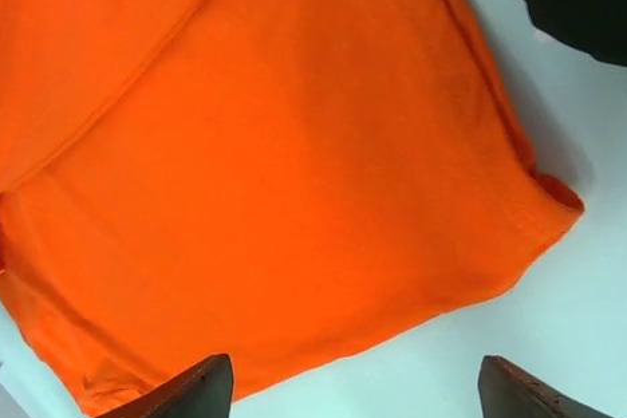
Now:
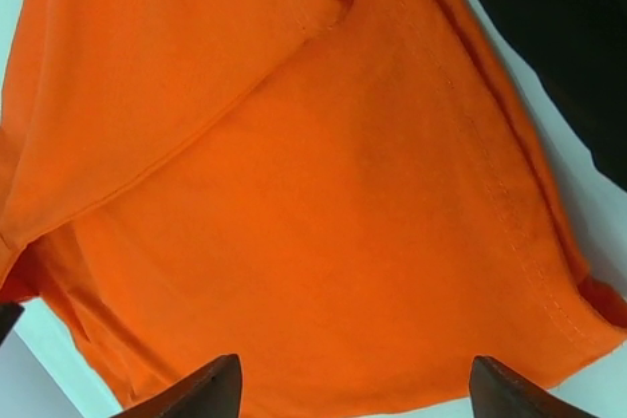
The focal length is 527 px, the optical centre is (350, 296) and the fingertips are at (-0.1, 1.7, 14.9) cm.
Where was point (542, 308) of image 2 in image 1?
[492, 199]
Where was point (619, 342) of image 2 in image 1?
[569, 225]
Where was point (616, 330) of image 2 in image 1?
[565, 210]
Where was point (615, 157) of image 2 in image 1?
[550, 2]
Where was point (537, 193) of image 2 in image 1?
[480, 76]
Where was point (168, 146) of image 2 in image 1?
[111, 87]
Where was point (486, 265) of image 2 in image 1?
[436, 169]
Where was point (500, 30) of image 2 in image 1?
out of view
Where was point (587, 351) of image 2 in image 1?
[539, 240]
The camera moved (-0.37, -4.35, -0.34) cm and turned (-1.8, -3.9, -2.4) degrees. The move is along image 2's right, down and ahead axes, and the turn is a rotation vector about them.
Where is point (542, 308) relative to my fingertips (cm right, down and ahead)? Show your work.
Same point in image 1: (492, 199)
Lens distortion: small
With the camera's turn undone = (492, 199) rotated by (1.8, 3.9, 2.4) degrees = (537, 186)
Parallax in y = 186 - 308 = -122 px
Pixels from centre = 186 - 296 = -110 px
Depth = (focal length * move down - pixels from centre * move ahead) / parallax = (527 * (-4.35) - (-110) * (-0.34)) / (-122) = (-2292.45 - 37.4) / (-122) = -2329.85 / (-122) = 19.1 cm
Right of the camera = (x - centre x) * depth / focal length = (542 - 350) * 19.1 / 527 = 7.0 cm
Down from the camera = (y - centre y) * depth / focal length = (308 - 296) * 19.1 / 527 = 0.4 cm
From the fingertips = (right, down, depth) - fingertips = (7.0, 0.4, 19.1) - (-0.1, 1.7, 14.9) = (7.1, -1.3, 4.2) cm
Between the fingers? no
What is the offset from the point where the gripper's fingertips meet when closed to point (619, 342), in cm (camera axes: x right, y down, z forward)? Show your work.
Same point in image 1: (569, 225)
Lens distortion: small
With the camera's turn undone = (569, 225) rotated by (1.8, 3.9, 2.4) degrees = (617, 216)
Parallax in y = 216 - 342 = -126 px
Pixels from centre = 216 - 296 = -80 px
Depth = (focal length * move down - pixels from centre * move ahead) / parallax = (527 * (-4.35) - (-80) * (-0.34)) / (-126) = (-2292.45 - 27.2) / (-126) = -2319.65 / (-126) = 18.4 cm
Right of the camera: about 9.6 cm
Down from the camera: about 1.7 cm
From the fingertips = (right, down, depth) - fingertips = (9.6, 1.7, 18.4) - (-0.1, 1.7, 14.9) = (9.7, 0.0, 3.5) cm
Between the fingers? no
